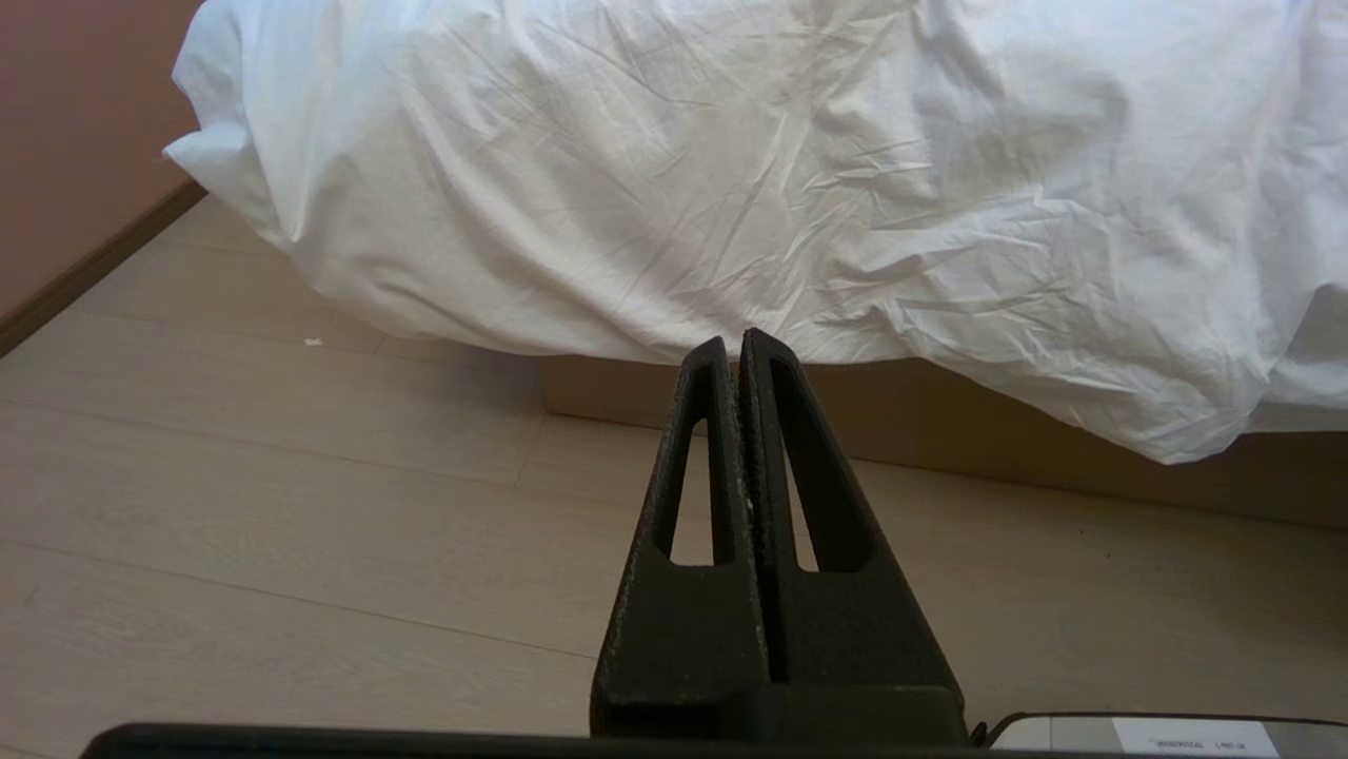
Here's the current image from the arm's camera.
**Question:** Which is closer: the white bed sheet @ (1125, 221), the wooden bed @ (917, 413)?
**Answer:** the white bed sheet

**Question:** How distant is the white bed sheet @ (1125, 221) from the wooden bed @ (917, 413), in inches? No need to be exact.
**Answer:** 16 in

